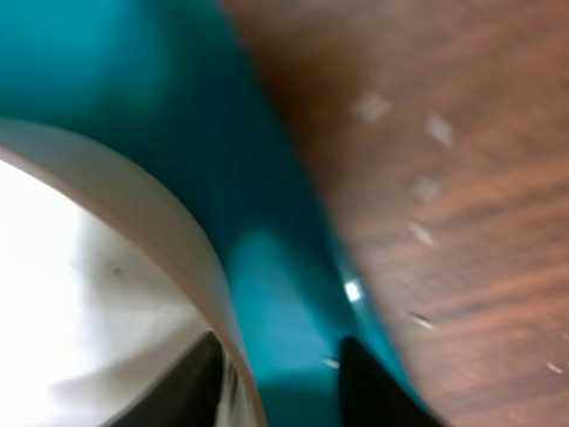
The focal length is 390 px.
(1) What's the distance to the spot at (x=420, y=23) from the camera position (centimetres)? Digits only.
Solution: 9
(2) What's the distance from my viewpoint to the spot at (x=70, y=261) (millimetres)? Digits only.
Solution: 103
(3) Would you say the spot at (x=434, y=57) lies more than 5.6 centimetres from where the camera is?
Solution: Yes.
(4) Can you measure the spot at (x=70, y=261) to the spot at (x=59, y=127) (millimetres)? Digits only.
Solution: 35
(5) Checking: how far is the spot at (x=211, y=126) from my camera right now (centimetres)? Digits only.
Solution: 9
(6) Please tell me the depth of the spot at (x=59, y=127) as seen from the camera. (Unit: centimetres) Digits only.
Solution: 10
